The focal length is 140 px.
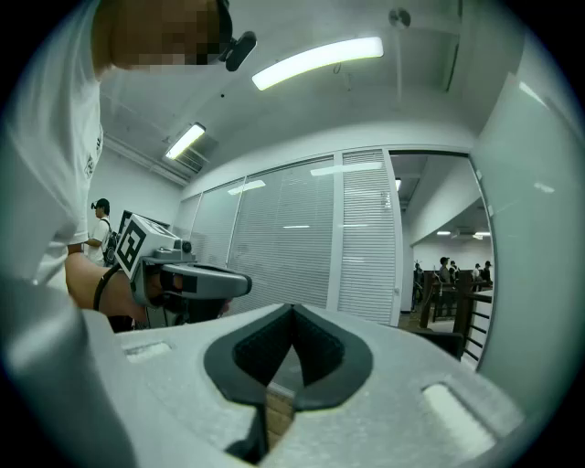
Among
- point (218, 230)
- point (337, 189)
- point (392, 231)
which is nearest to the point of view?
point (392, 231)

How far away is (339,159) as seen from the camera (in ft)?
4.630

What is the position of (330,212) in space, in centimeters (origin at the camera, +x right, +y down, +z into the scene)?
(36.6, -20.5, 130.3)

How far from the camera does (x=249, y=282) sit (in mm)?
170

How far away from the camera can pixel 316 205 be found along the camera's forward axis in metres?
1.393

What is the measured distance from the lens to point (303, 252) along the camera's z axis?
1318 millimetres

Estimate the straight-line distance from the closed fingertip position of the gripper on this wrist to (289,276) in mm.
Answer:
1273

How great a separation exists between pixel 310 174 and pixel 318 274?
1123 mm

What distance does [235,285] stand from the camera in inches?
6.16

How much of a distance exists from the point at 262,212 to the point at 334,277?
1138 mm

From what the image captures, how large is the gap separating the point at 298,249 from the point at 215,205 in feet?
6.221

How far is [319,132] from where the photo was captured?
1676 millimetres

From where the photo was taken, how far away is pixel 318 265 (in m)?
1.220

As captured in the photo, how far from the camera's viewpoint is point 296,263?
1.324 meters

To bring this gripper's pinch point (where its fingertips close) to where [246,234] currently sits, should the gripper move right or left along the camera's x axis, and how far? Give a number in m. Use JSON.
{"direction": "left", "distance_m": 0.597}

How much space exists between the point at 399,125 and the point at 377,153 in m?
0.610

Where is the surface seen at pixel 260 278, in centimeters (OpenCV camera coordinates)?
(-35.3, 49.7, 146.9)

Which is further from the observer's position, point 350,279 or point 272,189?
point 272,189

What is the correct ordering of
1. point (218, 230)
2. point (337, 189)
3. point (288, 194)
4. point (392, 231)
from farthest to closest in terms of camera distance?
point (218, 230) → point (288, 194) → point (337, 189) → point (392, 231)

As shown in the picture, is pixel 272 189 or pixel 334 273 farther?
pixel 272 189

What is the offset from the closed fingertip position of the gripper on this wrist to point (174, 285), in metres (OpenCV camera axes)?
(-0.142, 0.012, 0.028)

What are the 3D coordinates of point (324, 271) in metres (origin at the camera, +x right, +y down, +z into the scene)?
(0.278, 0.341, 1.182)

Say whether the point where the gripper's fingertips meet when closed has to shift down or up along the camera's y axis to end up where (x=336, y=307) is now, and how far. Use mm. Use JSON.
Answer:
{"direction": "down", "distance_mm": 564}

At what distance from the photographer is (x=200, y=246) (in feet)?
7.281

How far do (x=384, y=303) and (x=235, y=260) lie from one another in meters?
1.696

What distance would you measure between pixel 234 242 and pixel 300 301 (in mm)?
1173
